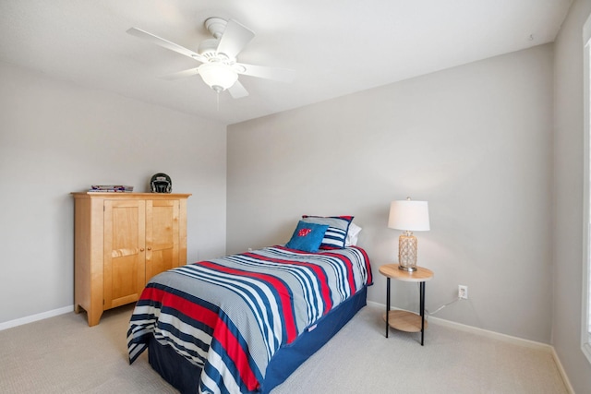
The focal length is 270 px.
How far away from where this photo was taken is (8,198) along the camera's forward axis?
2.62 meters

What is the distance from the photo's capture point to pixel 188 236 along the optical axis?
412 centimetres

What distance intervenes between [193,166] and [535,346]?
14.5 ft

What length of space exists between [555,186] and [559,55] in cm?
101

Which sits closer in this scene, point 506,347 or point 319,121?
point 506,347

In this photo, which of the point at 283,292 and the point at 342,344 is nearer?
the point at 283,292

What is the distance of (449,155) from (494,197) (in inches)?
21.6

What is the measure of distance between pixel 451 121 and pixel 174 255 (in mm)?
3427

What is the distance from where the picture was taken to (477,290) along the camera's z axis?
8.29ft

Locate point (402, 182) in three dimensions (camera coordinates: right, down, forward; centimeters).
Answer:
(115, -16, 296)

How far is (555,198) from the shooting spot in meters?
2.16

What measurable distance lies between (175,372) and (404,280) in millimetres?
1828

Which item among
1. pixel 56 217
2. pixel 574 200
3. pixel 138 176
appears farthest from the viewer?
pixel 138 176

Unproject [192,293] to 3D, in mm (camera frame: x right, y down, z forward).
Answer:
(-653, 615, 1730)

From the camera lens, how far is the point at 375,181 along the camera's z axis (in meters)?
3.15

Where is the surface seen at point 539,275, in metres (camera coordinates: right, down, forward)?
(2.04, 0.66, 2.28)

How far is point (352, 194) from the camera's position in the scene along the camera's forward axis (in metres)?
3.32

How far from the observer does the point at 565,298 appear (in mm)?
1898

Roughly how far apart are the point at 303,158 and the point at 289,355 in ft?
8.18

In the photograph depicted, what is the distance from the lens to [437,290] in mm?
2727

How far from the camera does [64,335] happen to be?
2.48 meters

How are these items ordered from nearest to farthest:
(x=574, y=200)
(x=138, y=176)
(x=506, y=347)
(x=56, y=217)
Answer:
(x=574, y=200) → (x=506, y=347) → (x=56, y=217) → (x=138, y=176)
